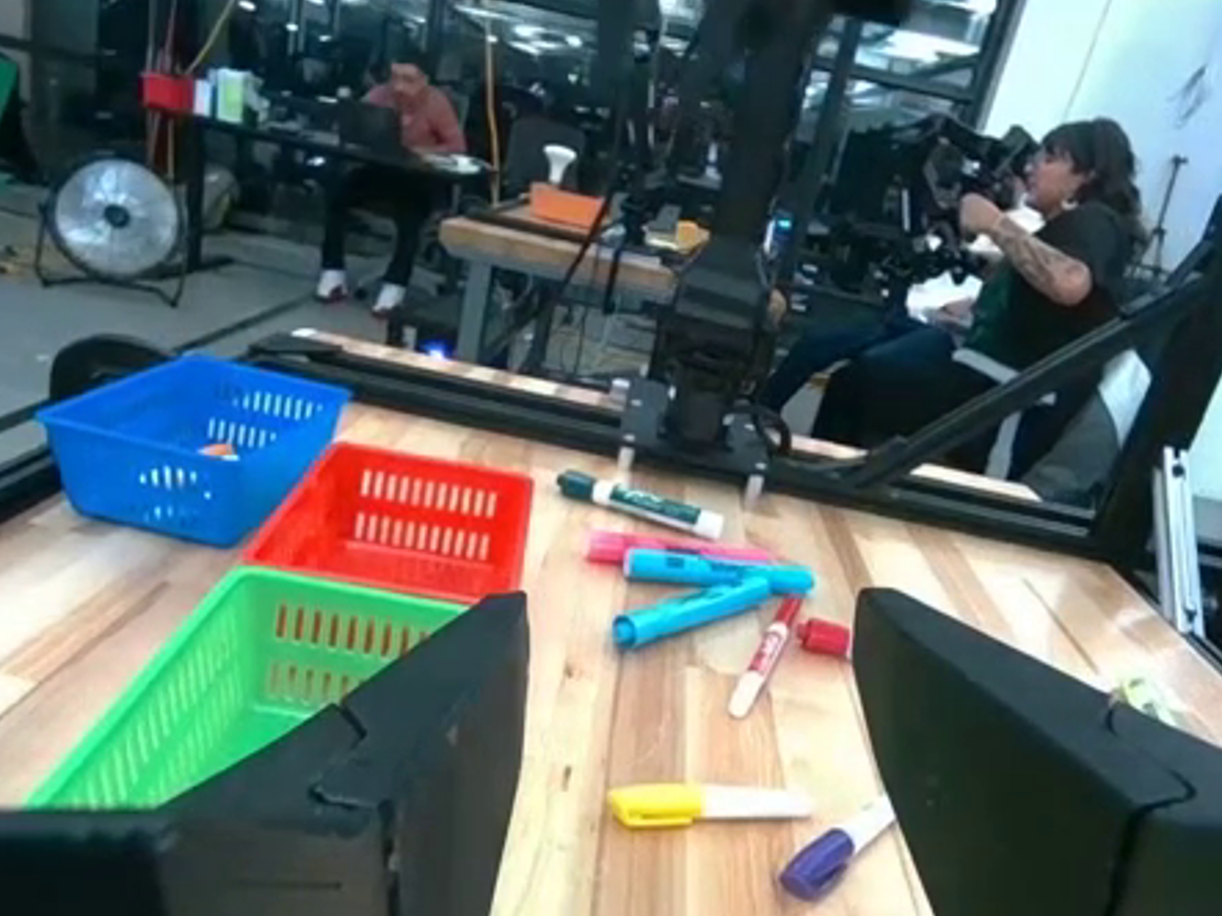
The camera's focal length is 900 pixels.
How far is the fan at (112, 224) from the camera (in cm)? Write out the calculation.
True size: about 54.2 cm
Opposite edges: (41, 212), (182, 237)
Size in the image = sqrt((182 - 41)^2 + (237 - 212)^2) = 143 px
Distance = focal length * true size / size in the image = 900 * 54.2 / 143 = 341.1 cm
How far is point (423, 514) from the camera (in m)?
0.509
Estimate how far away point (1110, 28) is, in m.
3.434
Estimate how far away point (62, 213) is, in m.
3.487
